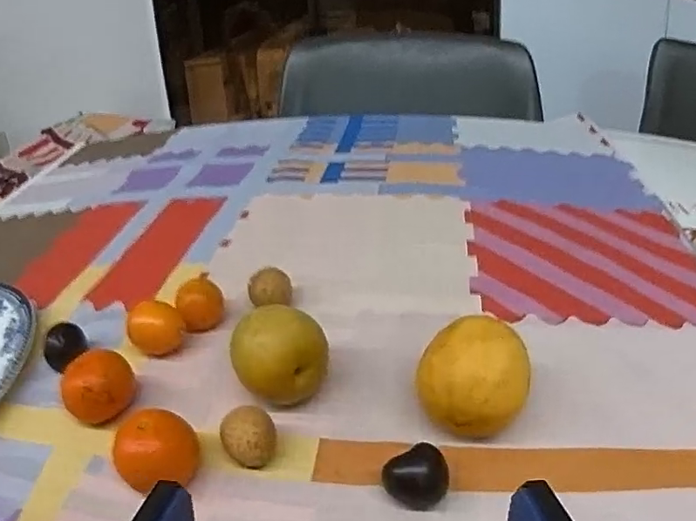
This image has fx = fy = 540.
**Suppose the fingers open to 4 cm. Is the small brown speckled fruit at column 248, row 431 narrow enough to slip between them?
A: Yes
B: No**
A: Yes

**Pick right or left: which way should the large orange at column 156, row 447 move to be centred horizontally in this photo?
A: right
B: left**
A: right

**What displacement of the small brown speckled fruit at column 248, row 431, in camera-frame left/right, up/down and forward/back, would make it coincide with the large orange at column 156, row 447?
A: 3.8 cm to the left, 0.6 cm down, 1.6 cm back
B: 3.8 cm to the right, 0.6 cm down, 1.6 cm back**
A: 3.8 cm to the left, 0.6 cm down, 1.6 cm back

